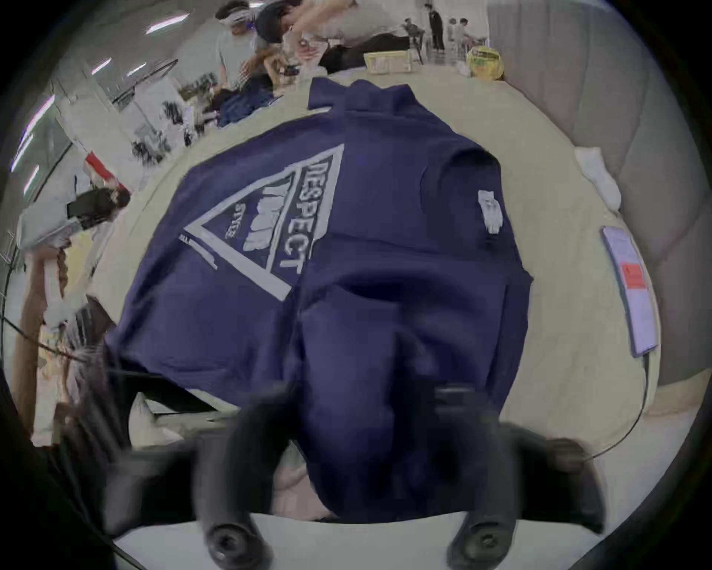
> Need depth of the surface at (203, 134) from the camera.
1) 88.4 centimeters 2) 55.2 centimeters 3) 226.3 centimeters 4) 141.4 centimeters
2
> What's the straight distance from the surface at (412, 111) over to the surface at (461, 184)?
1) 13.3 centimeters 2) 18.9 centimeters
2
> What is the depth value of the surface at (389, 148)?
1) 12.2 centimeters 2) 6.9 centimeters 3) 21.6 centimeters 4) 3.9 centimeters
3
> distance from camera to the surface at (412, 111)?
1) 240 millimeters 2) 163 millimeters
1
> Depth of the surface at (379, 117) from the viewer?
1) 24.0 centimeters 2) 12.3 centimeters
1
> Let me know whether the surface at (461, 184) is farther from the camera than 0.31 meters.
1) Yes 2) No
2
